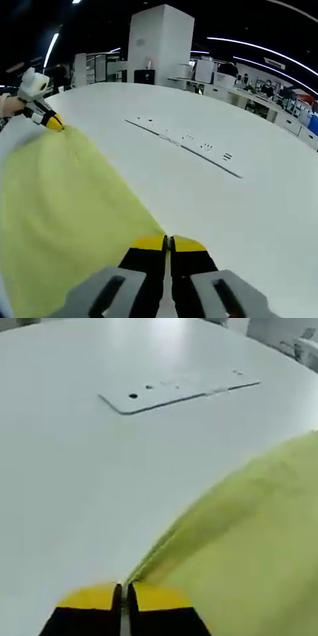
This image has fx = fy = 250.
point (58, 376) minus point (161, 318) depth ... -440 mm
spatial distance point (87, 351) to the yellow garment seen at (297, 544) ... 426 mm
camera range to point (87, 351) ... 387 mm
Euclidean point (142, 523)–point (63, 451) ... 95 mm
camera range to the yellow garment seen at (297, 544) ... 147 mm
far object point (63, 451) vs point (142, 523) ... point (63, 451)
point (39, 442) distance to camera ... 198 mm
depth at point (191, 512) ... 159 mm
